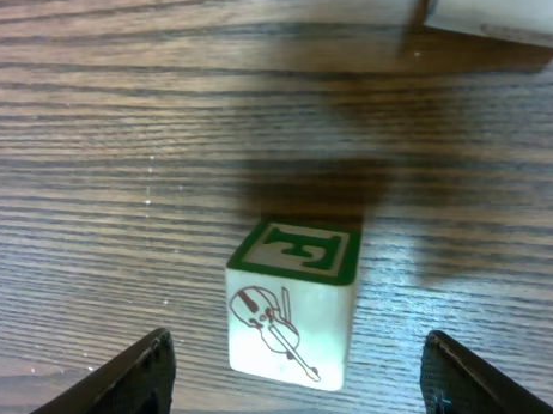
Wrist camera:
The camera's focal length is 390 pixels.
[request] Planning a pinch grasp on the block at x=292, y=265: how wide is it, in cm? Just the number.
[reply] 2.9
